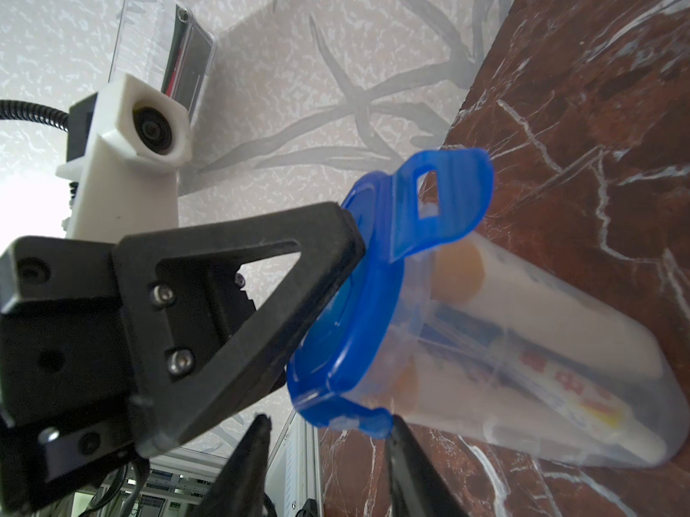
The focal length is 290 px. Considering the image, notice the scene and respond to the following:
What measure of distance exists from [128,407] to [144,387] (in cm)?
1.0

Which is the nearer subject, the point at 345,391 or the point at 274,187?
the point at 345,391

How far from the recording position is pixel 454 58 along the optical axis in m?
0.43

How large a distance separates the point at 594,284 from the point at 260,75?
43.0 centimetres

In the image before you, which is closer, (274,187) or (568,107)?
(568,107)

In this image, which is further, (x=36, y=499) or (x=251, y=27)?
(x=251, y=27)

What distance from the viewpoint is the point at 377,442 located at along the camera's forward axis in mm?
303

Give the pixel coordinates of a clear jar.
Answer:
[524,358]

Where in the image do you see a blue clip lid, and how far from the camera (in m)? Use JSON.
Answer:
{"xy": [368, 313], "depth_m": 0.081}

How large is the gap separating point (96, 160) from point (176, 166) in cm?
3.1

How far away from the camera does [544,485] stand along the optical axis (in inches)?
6.25

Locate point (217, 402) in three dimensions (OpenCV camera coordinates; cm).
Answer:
(-3.7, 3.9, 8.1)

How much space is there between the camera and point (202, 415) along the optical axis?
0.08 metres

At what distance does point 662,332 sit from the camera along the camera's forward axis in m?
0.14

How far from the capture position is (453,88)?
44.4 cm

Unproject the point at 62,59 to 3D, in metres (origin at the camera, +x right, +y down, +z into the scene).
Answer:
(-0.376, -0.247, 0.360)

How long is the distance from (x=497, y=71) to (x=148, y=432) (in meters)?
0.42

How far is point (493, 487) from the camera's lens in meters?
0.18

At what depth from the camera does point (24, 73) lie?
35.8cm
